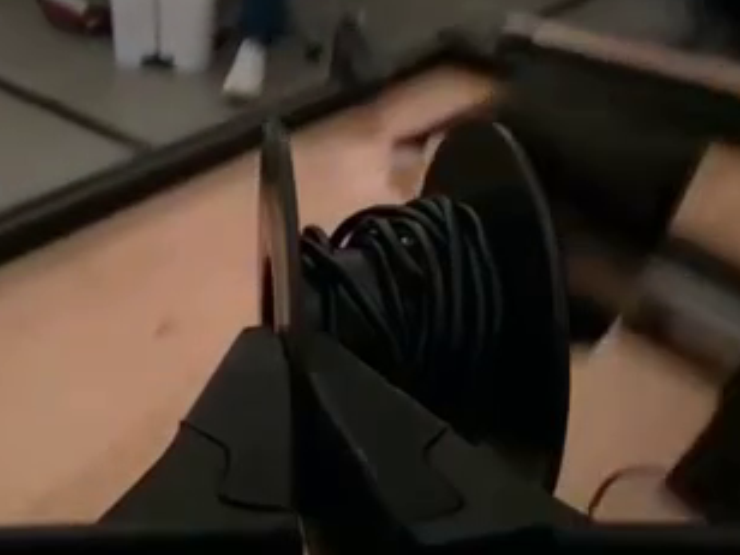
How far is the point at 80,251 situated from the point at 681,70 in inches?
19.66

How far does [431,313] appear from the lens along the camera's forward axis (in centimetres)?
13.9

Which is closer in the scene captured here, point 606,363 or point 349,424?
point 349,424

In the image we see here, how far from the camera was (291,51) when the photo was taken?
2.851m

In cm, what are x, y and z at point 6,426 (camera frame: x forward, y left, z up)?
(27.5, 13.6, -5.6)

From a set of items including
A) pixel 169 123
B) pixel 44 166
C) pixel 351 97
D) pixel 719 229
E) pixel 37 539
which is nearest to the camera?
pixel 37 539

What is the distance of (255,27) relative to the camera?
106.40 inches

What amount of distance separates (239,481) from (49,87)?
2739mm

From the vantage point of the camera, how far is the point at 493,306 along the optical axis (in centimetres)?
14.3

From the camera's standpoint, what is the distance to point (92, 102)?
7.983 feet

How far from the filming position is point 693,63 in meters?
0.693

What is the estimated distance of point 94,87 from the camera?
253.3 centimetres

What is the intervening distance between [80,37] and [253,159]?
9.301 ft

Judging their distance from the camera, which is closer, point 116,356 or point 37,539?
point 37,539

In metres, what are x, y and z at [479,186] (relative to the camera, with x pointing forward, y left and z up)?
(0.152, -0.020, 0.017)

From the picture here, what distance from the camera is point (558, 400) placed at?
0.133 m

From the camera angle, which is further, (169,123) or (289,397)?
(169,123)

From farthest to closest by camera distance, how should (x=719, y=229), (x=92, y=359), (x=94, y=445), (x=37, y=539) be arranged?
1. (x=719, y=229)
2. (x=92, y=359)
3. (x=94, y=445)
4. (x=37, y=539)

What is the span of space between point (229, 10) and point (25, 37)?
833 mm

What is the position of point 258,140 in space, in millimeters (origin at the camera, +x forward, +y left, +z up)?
(490, 72, 88)

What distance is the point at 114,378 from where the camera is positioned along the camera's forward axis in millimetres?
305

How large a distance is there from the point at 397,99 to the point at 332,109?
0.062 metres

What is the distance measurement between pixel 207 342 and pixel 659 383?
0.191 m
